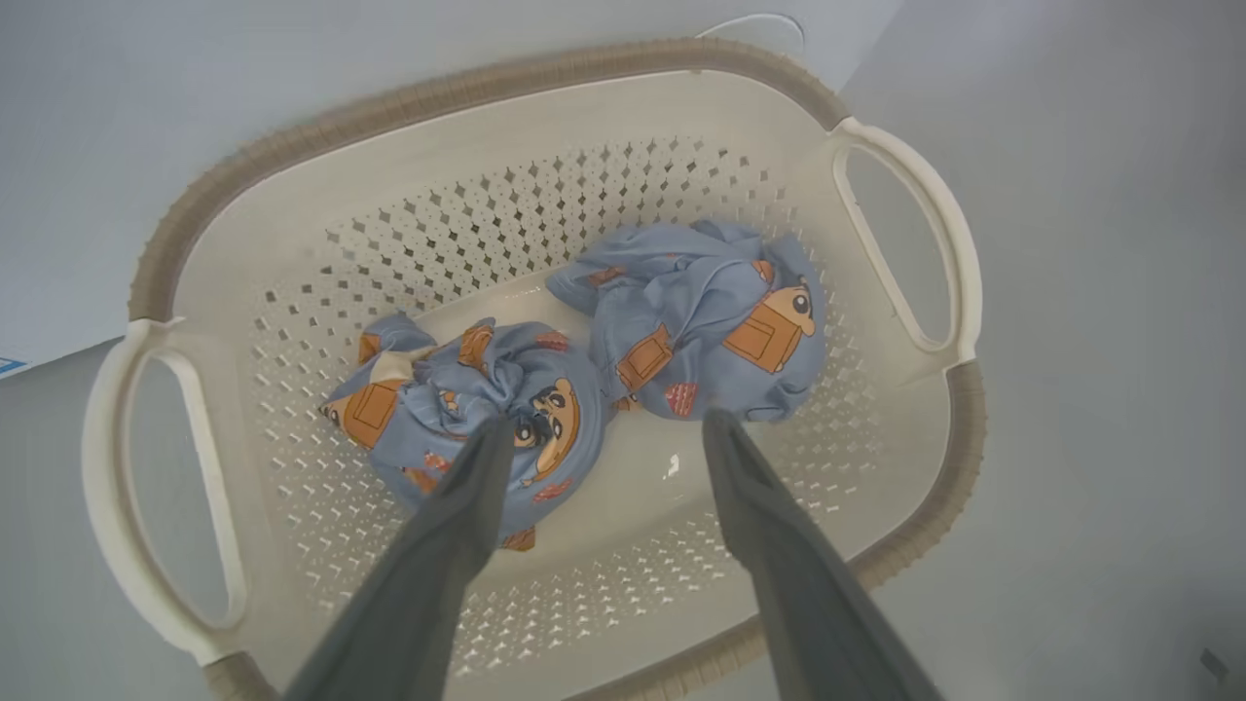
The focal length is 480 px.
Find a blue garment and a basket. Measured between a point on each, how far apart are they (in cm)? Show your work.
Blue garment: at (703, 298), depth ≈ 23.0 cm
Basket: at (413, 205), depth ≈ 22.7 cm
Gap in the image plane ≈ 14.6 cm
Depth gap = 23.0 - 22.7 = 0.3 cm
Straight-line distance = √(gap in the image plane² + depth gap²) = √(14.6² + 0.3²) = 14.6 cm
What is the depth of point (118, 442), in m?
0.14
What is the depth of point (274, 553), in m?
0.18
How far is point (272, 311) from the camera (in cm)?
21.2
